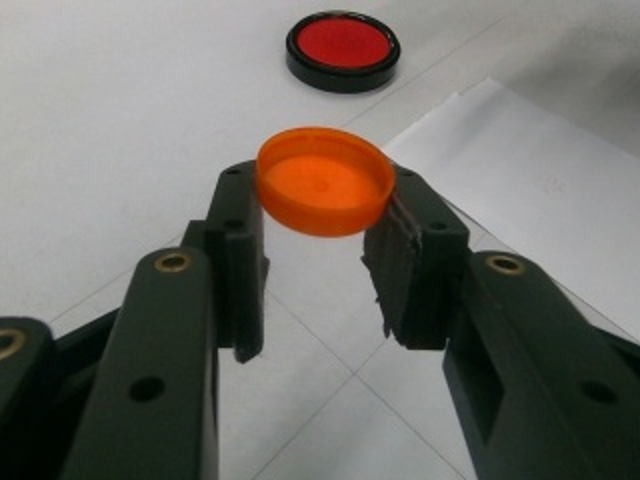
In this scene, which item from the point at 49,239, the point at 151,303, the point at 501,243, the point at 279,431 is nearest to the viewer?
the point at 151,303

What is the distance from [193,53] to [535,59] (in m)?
0.220

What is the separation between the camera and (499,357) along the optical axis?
0.225ft

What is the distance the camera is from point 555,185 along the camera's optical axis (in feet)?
0.740

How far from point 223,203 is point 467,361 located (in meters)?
0.057

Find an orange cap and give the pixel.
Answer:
(327,193)

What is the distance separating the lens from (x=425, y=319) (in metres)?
0.092

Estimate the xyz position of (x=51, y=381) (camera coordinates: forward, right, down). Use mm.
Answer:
(60, -39, 21)

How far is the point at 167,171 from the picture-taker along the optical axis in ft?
0.678

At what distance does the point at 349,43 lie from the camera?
0.264 metres

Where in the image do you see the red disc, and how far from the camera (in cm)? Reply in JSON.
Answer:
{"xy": [343, 51], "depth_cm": 25.8}

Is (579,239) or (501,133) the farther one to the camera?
(501,133)

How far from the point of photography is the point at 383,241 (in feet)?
0.334

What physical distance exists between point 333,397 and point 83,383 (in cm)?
10.4

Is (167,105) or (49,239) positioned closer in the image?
(49,239)

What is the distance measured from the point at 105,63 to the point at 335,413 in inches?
9.34

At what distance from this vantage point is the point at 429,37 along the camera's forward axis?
0.298m

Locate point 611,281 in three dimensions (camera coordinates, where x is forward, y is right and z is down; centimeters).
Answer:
(19.5, 12.4, 1.8)

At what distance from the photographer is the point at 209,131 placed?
225 millimetres
